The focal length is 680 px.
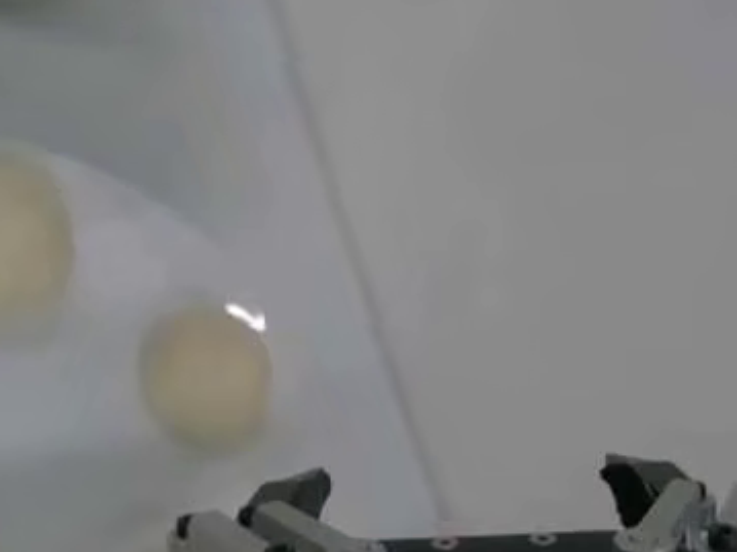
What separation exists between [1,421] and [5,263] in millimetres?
82

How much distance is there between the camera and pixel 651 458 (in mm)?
505

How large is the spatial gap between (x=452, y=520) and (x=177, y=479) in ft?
0.996

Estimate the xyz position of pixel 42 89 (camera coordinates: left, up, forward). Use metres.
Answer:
(0.201, 0.115, 0.449)

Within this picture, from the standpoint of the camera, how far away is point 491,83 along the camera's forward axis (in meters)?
0.564

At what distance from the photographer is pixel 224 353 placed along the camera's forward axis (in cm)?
47.2

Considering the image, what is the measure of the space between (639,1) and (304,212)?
1.073 ft

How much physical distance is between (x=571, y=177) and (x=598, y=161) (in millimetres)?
24

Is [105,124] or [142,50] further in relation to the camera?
[142,50]

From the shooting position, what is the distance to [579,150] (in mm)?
525

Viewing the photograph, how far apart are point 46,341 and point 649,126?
1.391ft

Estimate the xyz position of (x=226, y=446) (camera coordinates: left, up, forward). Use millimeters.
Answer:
(90, -110, 442)

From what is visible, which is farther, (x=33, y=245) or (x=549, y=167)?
(x=549, y=167)

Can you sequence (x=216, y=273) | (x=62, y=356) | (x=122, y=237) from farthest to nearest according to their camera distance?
(x=216, y=273) → (x=122, y=237) → (x=62, y=356)

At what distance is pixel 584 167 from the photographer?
1.719ft

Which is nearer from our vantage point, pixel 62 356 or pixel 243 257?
pixel 62 356

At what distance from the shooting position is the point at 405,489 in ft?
1.952

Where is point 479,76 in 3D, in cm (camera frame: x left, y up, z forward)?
(-9.4, 16.5, 56.9)

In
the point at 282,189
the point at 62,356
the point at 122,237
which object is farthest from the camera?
the point at 282,189

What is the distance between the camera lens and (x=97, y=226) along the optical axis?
1.395 ft

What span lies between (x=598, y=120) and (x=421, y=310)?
22.3 centimetres

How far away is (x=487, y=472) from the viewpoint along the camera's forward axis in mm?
588

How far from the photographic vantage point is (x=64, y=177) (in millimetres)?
415
